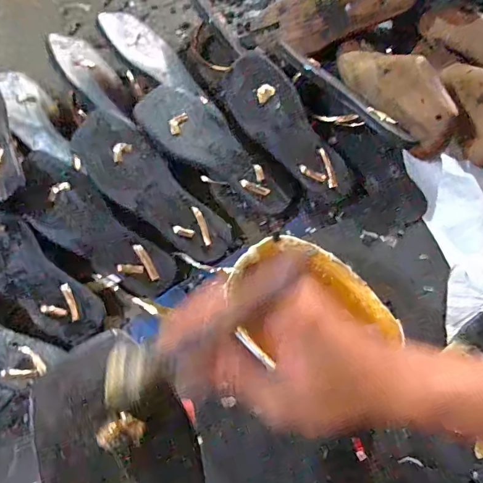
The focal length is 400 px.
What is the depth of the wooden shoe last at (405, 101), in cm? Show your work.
Edges: (342, 44), (444, 149)
True size ≈ 20.7 cm
Size in the image = √((444 − 342)² + (149 − 44)²) = 146 px
Depth = focal length × true size / size in the image = 400 × 20.7 / 146 = 56.7 cm
